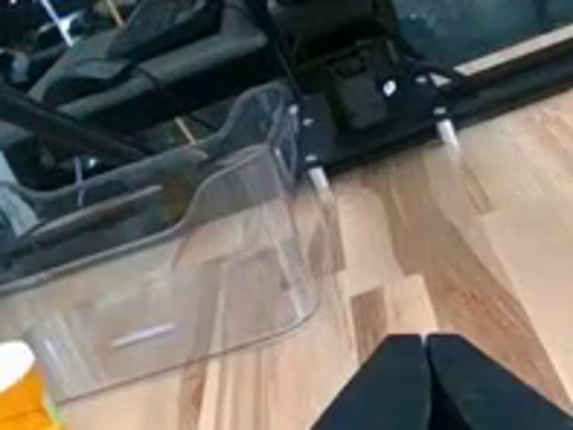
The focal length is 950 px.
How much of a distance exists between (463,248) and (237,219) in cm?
13.6

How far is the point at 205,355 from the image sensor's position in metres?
0.558

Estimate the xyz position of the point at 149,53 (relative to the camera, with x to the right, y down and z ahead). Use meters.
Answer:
(-0.171, -0.205, 1.210)

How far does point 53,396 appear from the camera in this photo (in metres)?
0.568

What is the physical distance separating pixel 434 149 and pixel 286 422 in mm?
340

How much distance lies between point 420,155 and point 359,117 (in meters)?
0.059

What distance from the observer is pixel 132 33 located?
50.95 inches

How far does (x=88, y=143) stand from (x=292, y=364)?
330 millimetres

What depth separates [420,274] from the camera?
55.0 centimetres

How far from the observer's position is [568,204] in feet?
1.824

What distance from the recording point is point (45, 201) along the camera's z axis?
0.758 metres

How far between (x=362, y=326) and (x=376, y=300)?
1.07 inches

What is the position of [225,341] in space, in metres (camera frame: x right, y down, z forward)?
(-0.035, 0.074, 0.558)

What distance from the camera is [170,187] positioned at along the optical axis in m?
0.739

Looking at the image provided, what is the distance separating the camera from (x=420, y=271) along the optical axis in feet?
1.818

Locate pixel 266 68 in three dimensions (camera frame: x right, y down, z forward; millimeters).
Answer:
(-22, -175, 1123)

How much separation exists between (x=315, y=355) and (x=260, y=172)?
0.350ft

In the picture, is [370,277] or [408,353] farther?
[370,277]

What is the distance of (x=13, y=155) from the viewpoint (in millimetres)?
854
